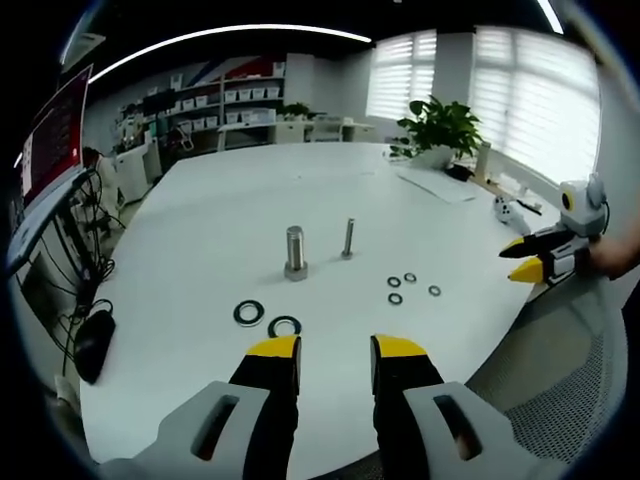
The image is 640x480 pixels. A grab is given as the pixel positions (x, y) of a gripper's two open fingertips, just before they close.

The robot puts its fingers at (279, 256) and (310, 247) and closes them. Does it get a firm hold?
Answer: Yes

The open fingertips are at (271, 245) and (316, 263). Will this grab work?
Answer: Yes

